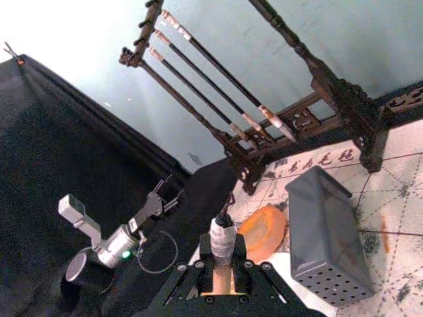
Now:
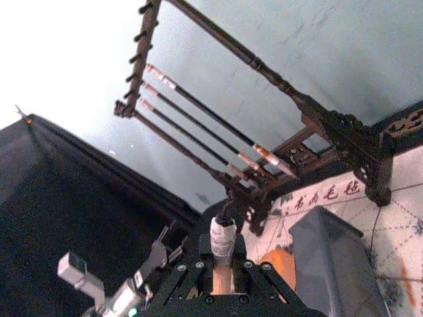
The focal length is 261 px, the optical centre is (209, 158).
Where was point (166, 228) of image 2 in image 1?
[162, 181]
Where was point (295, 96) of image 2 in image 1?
[309, 60]
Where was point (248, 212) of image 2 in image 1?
[243, 173]
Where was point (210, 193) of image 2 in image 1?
[204, 154]
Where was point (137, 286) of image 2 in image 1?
[132, 232]
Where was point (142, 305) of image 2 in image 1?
[135, 248]
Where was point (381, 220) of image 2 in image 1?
[370, 184]
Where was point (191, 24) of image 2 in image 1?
out of view
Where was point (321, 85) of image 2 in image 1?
[332, 54]
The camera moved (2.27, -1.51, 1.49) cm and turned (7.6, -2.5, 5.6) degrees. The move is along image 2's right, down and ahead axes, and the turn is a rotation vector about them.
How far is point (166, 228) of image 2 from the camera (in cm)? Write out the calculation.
Same point in image 1: (162, 181)
Lens distortion: small
Without the rotation = (162, 181) rotated by (-7.6, 2.5, -5.6) degrees = (177, 220)
Disparity in x = 177 - 166 = 11 px
Pixels from centre = 177 - 209 = -32 px
Depth = (focal length * move right - pixels from centre * move ahead) / disparity = (261 * 2.27 - (-32) * 1.49) / 11 = (592.47 - (-47.68)) / 11 = 640.15 / 11 = 58.2 cm
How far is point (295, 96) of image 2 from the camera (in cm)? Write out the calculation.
Same point in image 1: (309, 60)
Lens distortion: small
Without the rotation = (309, 60) rotated by (-7.6, 2.5, -5.6) degrees = (310, 87)
Disparity in x = 310 - 295 = 15 px
Pixels from centre = 310 - 209 = 101 px
Depth = (focal length * move right - pixels from centre * move ahead) / disparity = (261 * 2.27 - 101 * 1.49) / 15 = (592.47 - 150.49) / 15 = 441.98 / 15 = 29.5 cm
